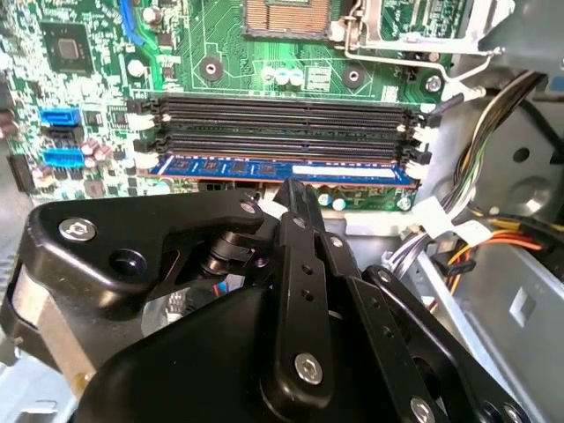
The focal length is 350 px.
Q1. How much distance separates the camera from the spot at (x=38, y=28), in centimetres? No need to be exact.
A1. Looks like 17 centimetres.

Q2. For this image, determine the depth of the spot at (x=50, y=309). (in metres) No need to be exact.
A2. Looks like 0.06 metres.

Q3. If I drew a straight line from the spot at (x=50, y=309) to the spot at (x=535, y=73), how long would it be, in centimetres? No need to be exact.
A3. Approximately 22 centimetres.

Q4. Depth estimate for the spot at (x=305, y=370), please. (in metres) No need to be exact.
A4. Approximately 0.06 metres.

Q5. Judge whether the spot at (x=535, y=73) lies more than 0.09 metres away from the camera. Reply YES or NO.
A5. YES

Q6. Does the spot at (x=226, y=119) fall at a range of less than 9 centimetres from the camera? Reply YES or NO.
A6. NO

